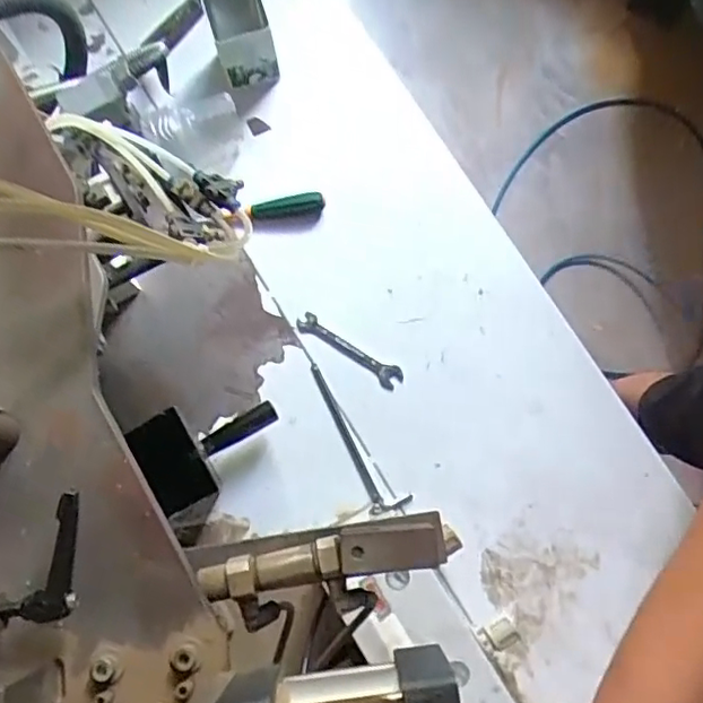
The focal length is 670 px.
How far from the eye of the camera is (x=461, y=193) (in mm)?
770

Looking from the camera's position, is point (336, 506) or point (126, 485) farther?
point (336, 506)

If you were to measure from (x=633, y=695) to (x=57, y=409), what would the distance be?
1.156 ft

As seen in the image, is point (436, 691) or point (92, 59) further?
point (92, 59)

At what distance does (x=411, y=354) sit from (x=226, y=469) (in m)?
0.234

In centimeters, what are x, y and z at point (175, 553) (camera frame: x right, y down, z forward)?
(-10.7, 12.3, 41.1)

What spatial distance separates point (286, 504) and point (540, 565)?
0.899 feet

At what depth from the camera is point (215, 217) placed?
0.594 metres

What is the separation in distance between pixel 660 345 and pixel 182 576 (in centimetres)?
121.5

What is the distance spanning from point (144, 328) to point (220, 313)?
0.086 m

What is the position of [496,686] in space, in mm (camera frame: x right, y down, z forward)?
(131, 302, 607)

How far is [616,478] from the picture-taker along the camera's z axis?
71.4cm

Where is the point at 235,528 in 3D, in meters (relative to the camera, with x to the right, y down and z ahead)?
(-0.123, 0.188, 0.716)

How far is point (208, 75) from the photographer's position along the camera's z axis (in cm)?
74.9

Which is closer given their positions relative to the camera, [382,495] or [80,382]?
[80,382]

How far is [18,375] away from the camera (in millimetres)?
433

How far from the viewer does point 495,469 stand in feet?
2.376

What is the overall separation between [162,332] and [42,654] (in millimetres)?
405

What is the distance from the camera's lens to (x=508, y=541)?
711mm

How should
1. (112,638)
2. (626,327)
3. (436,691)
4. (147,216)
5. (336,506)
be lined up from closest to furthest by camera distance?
(436,691)
(112,638)
(147,216)
(336,506)
(626,327)

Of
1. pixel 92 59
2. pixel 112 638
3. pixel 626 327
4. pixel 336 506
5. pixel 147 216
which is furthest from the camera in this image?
pixel 626 327

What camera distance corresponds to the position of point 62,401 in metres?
0.426

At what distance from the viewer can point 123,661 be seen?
395 mm
